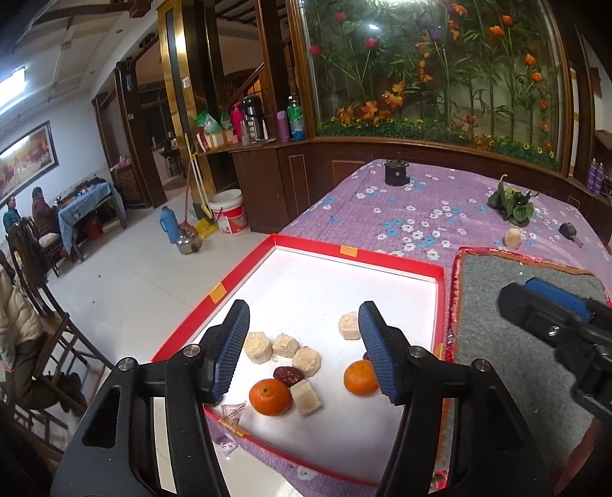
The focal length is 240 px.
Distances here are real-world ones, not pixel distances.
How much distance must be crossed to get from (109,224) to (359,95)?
358.4 cm

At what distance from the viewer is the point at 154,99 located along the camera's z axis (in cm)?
326.4

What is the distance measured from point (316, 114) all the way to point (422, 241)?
1.380 metres

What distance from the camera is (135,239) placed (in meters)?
2.287

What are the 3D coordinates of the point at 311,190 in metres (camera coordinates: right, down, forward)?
(0.064, -0.432, 1.688)

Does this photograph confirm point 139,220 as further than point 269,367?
Yes

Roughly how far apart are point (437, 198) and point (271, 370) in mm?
523

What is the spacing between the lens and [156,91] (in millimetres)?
3274

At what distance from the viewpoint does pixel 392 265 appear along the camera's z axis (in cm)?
29.9

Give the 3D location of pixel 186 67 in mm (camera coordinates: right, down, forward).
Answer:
(-1000, -1569, 1374)

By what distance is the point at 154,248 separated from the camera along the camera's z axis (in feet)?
6.716

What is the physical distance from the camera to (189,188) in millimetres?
2158

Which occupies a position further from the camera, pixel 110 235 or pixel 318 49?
pixel 110 235

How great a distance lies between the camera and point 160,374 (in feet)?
0.209

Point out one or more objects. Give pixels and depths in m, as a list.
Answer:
- purple flowered tablecloth (401,214): 0.451 m
- red-rimmed tray (386,257): 0.300 m
- red date (287,375): 0.183 m

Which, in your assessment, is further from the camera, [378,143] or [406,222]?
[378,143]

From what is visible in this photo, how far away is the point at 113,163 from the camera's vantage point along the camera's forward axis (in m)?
3.198

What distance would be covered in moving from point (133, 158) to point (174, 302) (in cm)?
275.0
